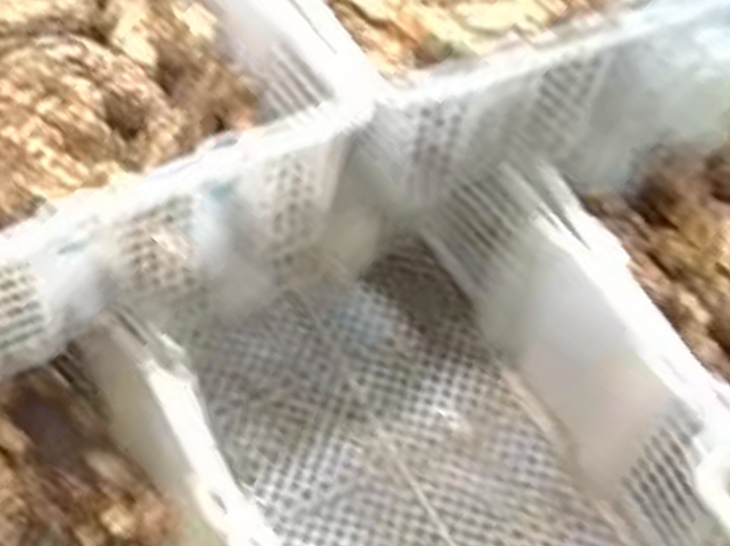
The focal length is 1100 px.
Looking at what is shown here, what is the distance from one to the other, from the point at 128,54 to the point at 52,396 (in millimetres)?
327

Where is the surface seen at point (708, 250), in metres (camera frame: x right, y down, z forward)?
(0.301, -0.021, 1.024)

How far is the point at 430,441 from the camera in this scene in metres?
1.00

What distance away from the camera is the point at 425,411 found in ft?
3.33

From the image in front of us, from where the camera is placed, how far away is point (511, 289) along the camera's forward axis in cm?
100.9

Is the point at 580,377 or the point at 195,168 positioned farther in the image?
the point at 580,377

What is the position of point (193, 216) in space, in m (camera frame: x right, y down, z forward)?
(-0.126, -0.041, 0.800)

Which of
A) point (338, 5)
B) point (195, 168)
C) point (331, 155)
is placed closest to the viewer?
point (195, 168)

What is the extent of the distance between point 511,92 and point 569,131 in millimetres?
128

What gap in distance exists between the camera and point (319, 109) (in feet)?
2.60

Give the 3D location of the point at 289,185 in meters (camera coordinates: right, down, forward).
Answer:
(-0.058, -0.068, 0.848)

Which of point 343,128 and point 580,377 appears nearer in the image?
point 343,128

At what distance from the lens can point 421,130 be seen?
0.86 metres

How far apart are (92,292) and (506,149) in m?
0.38

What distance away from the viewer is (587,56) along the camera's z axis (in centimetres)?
88.1

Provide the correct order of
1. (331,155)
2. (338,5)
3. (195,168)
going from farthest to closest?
(338,5), (331,155), (195,168)

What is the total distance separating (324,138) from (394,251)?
361mm

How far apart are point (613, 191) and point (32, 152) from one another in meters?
0.58

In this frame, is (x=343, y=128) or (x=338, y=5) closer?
(x=343, y=128)

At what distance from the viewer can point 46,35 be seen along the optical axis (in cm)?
88.8

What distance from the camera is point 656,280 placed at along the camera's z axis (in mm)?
1008

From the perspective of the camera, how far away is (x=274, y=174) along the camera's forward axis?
827 millimetres

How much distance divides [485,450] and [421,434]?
5.7 cm
